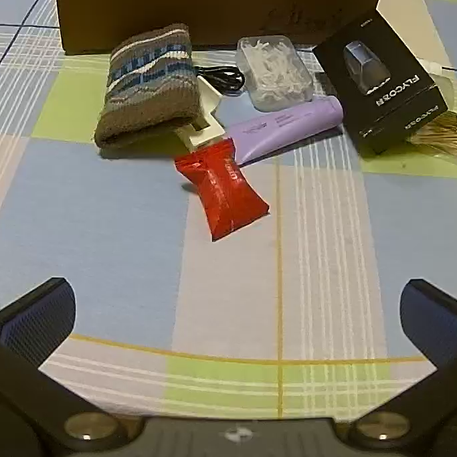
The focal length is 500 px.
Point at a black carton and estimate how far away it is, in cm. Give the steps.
Pixel: (385, 92)
Edges: (341, 105), (416, 57)
Apparent span = sqrt((416 - 341)^2 + (105 - 57)^2) = 89 px
Physical span: about 8.1 cm
Depth = focal length * physical span / apparent span = 500 * 8.1 / 89 = 45.5 cm
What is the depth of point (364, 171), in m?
0.431
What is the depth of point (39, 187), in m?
0.379
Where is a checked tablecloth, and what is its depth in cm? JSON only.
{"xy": [51, 206], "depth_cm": 36.8}
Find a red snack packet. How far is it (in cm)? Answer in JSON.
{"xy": [225, 193], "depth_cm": 36.6}
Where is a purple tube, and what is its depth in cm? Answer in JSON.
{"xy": [285, 132], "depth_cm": 42.9}
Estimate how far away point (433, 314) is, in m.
0.114
